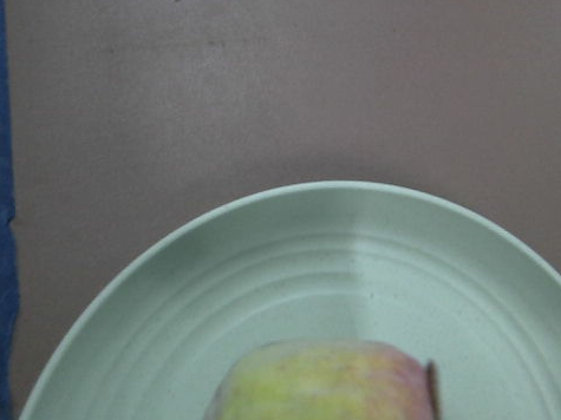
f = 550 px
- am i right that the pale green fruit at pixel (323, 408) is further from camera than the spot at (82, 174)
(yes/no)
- No
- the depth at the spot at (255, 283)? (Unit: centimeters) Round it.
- 21 centimeters
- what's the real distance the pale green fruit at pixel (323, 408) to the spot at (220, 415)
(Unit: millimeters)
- 30 millimeters
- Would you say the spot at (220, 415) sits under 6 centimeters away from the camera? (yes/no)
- No
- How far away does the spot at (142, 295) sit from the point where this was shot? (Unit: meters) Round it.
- 0.19 meters
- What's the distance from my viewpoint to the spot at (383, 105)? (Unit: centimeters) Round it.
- 24 centimeters
